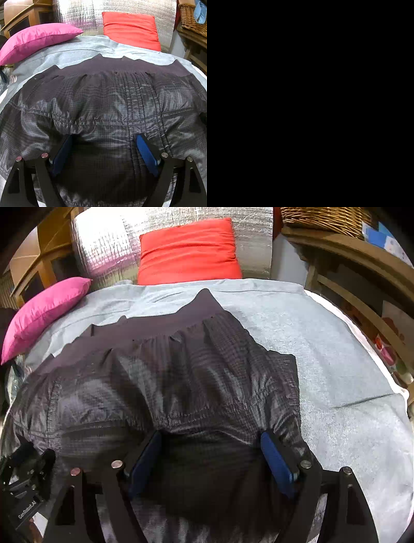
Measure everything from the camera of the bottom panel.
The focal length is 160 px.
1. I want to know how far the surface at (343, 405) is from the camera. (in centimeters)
It's roughly 14.1 centimeters from the lens.
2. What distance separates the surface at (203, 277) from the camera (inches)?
I'd estimate 16.5 inches.
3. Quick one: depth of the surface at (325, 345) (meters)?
It's roughly 0.199 meters from the lens.
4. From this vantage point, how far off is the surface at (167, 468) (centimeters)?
Roughly 9.9 centimeters.
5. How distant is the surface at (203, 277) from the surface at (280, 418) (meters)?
Approximately 0.492 meters.
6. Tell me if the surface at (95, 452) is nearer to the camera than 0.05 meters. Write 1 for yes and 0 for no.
0
